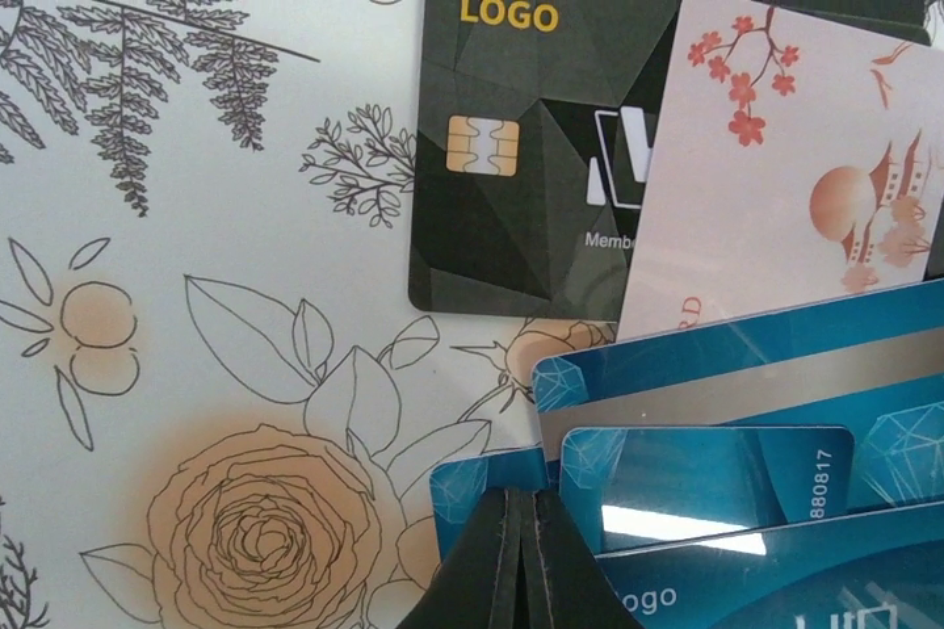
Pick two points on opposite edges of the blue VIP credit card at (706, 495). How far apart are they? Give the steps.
Physical size ≈ 2.0 cm
Opposite edges: (705, 427), (707, 535)
Size in pixels = √((707 - 705)² + (535 - 427)²) = 108 px
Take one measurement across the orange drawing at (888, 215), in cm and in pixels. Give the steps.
Physical size ≈ 1.8 cm
Opposite edges: (867, 172), (911, 261)
Size in pixels = √((911 - 867)² + (261 - 172)²) = 99 px
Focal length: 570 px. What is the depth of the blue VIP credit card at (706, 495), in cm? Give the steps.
Distance from the camera = focal length · physical size / size in pixels = 570 · 2.0 / 108 = 10.6 cm
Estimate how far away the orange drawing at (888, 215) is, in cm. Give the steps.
Distance from the camera = focal length · physical size / size in pixels = 570 · 1.8 / 99 = 10.4 cm
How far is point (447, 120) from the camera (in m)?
0.089
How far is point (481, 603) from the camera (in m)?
0.058
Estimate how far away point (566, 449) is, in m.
0.096
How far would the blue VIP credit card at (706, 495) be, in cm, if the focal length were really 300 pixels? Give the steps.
Distance from the camera = focal length · physical size / size in pixels = 300 · 2.0 / 108 = 5.6 cm
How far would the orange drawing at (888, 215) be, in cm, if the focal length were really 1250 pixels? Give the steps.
Distance from the camera = focal length · physical size / size in pixels = 1250 · 1.8 / 99 = 22.7 cm
